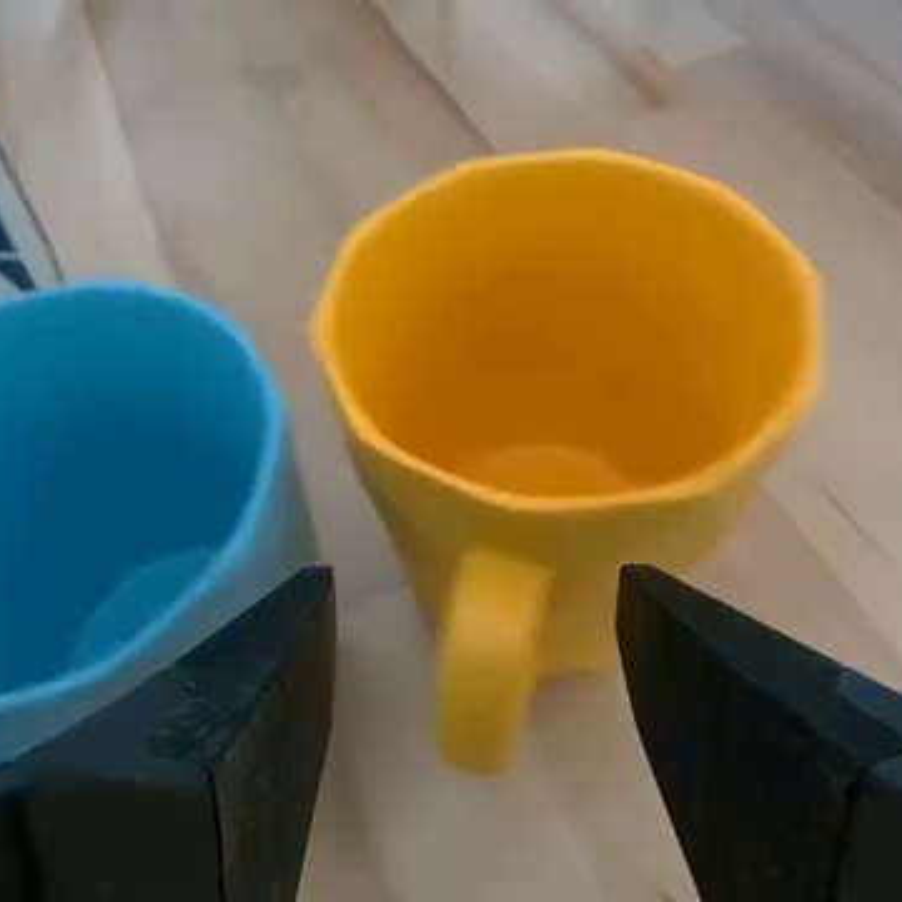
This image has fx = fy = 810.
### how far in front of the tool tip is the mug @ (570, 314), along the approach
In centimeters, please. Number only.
9.8

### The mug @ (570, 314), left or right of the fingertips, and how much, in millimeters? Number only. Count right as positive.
28

